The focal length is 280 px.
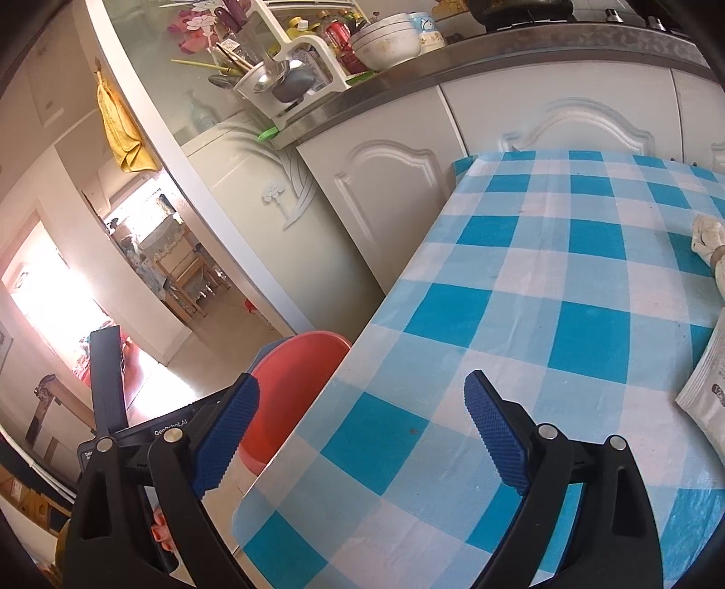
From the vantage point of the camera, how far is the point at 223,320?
2.006 meters

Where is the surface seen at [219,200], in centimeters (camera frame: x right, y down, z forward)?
(-35.6, -24.2, 58.6)

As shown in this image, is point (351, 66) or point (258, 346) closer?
point (351, 66)

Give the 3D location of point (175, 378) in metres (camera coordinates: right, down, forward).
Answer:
(-1.491, 0.616, 1.773)

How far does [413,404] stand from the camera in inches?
6.65

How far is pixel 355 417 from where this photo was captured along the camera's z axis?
18.1 centimetres

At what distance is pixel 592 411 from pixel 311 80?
65.4cm

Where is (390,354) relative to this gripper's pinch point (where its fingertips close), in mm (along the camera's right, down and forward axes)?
(18, 5, 78)

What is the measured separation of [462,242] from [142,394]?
2928 millimetres

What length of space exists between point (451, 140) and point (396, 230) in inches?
11.29

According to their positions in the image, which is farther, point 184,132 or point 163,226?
point 163,226

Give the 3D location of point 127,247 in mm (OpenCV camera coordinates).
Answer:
(-2250, -502, 1901)

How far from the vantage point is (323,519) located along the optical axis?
0.434ft

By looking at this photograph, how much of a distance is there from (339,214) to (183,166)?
429mm

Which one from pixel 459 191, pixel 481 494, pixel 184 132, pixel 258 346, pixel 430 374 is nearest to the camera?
pixel 481 494

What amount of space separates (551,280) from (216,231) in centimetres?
62.9

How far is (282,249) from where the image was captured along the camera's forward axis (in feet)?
2.405

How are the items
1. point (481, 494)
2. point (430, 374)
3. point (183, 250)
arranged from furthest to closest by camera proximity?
point (183, 250) > point (430, 374) > point (481, 494)

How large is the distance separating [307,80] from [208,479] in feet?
2.063

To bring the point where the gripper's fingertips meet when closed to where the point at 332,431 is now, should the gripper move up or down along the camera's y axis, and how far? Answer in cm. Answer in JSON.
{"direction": "down", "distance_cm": 5.6}

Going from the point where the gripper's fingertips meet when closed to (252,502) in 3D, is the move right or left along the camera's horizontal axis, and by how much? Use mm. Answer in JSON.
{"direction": "left", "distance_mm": 86}

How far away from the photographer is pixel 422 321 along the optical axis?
0.709 ft

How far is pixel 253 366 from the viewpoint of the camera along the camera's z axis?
0.470 metres

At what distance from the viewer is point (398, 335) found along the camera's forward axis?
21.7cm

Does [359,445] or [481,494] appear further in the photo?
[359,445]

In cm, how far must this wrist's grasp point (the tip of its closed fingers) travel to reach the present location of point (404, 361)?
7.4

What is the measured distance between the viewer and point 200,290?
240.0 cm
